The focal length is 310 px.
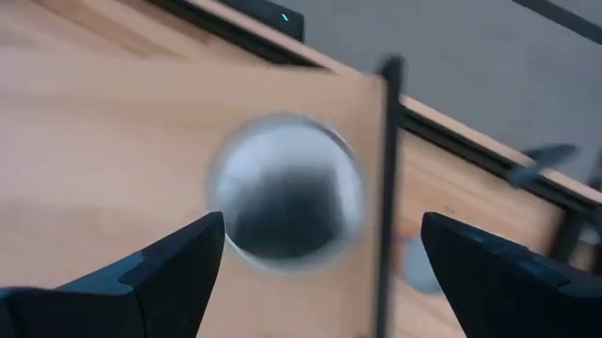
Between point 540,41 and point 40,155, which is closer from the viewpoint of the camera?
point 40,155

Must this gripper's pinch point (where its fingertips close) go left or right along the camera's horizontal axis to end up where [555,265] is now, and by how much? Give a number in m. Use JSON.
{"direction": "right", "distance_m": 0.046}

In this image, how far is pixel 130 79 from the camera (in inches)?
9.23

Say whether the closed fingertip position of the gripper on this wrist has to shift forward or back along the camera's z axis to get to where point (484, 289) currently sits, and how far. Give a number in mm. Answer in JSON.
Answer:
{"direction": "back", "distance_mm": 32}

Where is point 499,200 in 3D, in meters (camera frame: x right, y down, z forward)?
(0.254, 0.037, 0.383)

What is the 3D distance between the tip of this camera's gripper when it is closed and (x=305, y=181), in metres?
0.124

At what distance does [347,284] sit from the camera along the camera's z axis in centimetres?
22.7

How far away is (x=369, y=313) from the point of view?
227mm

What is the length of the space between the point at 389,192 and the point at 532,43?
45.02 inches

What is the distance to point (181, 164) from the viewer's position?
23.0 cm

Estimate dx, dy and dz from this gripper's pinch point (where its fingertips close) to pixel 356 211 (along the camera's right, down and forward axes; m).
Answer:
(0.034, 0.013, 0.126)

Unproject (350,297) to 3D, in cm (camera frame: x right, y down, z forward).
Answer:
(3.8, 9.4, 22.6)

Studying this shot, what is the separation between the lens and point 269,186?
0.230 m

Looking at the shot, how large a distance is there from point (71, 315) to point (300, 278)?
0.193 m

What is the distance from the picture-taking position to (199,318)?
0.284 feet

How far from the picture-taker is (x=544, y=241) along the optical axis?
38.0 cm

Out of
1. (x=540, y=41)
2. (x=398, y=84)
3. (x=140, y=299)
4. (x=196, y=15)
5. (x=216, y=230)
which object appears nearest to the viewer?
(x=140, y=299)

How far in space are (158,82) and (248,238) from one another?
0.139 metres

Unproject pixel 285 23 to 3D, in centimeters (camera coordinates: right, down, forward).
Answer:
(-1.7, -19.2, 39.5)

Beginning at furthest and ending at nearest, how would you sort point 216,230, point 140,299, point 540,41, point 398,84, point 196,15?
point 540,41 → point 196,15 → point 398,84 → point 216,230 → point 140,299

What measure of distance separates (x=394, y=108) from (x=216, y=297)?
7.27 inches

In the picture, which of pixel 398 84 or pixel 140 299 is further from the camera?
pixel 398 84

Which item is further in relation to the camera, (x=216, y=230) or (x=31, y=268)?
(x=31, y=268)

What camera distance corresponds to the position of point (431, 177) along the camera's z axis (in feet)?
1.255

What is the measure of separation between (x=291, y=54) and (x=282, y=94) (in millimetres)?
168

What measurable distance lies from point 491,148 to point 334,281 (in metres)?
0.276

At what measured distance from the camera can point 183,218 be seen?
0.226m
